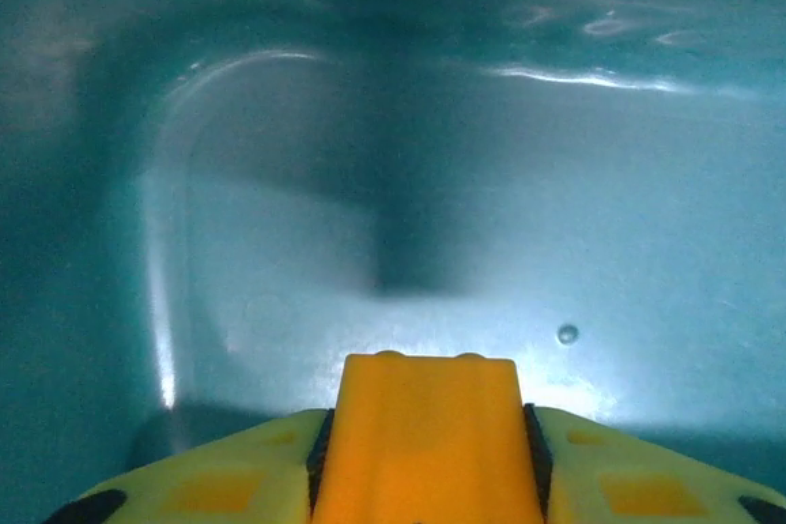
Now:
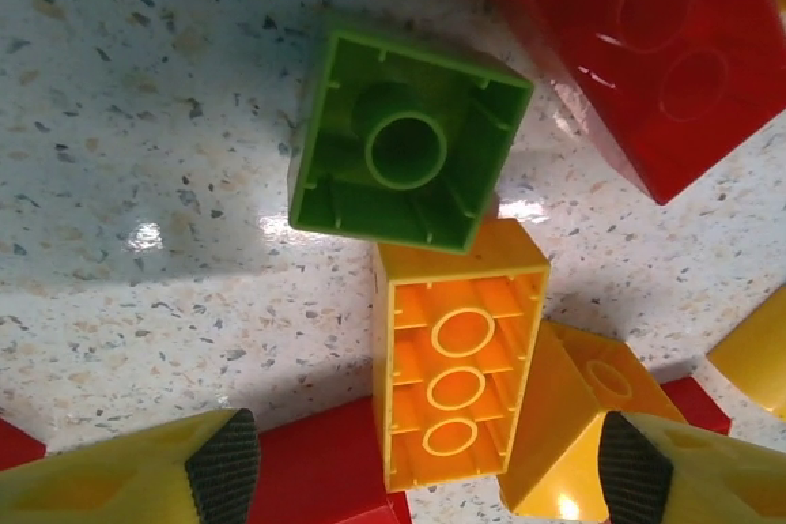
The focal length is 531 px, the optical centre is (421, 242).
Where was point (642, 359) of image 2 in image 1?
out of view
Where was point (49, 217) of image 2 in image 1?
out of view
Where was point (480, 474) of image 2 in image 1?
out of view
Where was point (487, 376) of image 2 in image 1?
out of view
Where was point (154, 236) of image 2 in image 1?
out of view
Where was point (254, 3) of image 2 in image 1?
out of view
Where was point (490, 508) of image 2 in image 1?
out of view
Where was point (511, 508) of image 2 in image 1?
out of view
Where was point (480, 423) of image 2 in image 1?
out of view
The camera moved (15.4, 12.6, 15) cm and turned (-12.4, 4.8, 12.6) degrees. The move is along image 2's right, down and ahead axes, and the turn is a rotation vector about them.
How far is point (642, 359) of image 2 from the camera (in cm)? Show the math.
In image 1: out of view, so can't triangulate
Estimated depth ≈ 15.9 cm
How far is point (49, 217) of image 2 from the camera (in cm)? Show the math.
In image 1: out of view, so can't triangulate
Estimated depth ≈ 9.8 cm
